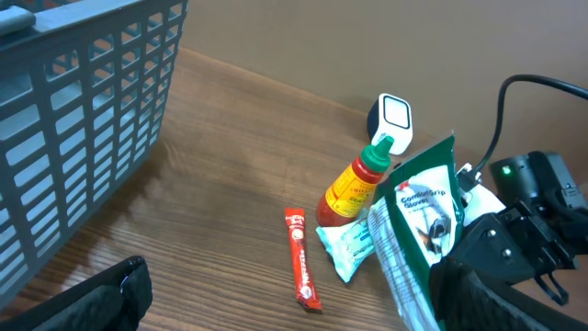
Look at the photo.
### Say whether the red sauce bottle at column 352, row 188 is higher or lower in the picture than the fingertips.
In the picture, the red sauce bottle at column 352, row 188 appears higher than the fingertips.

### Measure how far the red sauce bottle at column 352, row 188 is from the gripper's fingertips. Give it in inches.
It measures 13.3 in.

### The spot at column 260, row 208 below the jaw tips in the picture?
No.

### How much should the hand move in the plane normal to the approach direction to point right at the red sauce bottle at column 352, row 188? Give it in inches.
You'd move 3.2 in to the right and 5.6 in down.

